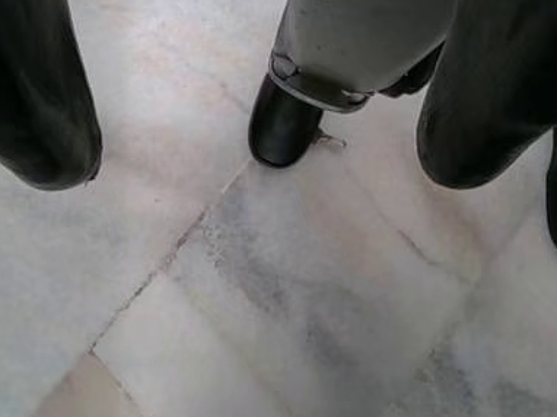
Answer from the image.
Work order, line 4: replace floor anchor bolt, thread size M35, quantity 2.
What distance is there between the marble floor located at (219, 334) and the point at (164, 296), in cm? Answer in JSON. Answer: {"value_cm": 7}
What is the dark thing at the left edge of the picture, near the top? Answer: It is a dark, smooth, round-ended part that looks like one of the gripper's fingers.
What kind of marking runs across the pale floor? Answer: The floor has grey and pinkish-brown veins and patches, like marble.
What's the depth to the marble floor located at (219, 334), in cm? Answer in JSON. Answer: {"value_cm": 60}
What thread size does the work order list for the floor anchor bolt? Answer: M35
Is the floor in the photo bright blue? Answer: No, it's mostly pale white and grey.
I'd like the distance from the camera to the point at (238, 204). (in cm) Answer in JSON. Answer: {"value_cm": 61}
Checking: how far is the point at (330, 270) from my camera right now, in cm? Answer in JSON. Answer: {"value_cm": 61}
